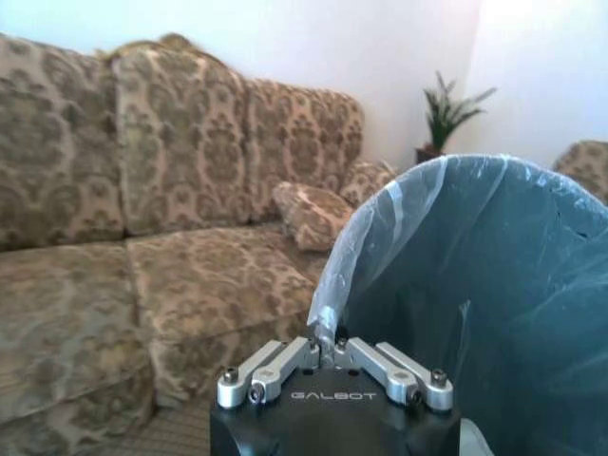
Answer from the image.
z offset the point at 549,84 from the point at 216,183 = 1016 millimetres
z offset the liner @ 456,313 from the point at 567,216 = 58 millimetres
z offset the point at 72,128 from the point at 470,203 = 820 millimetres
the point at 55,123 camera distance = 1040 millimetres
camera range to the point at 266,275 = 1068 millimetres
